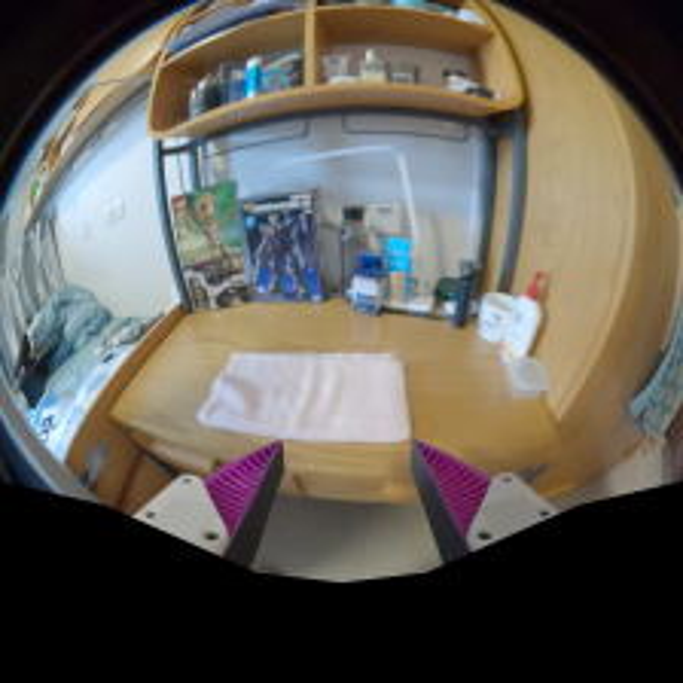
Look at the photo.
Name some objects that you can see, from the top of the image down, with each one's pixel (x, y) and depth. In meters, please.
1. blue robot model box: [282, 239]; 0.625 m
2. black bottle: [468, 269]; 0.521 m
3. white desk lamp: [422, 297]; 0.688 m
4. white pump bottle: [525, 321]; 0.423 m
5. clear plastic container: [529, 379]; 0.402 m
6. pink towel: [309, 397]; 0.451 m

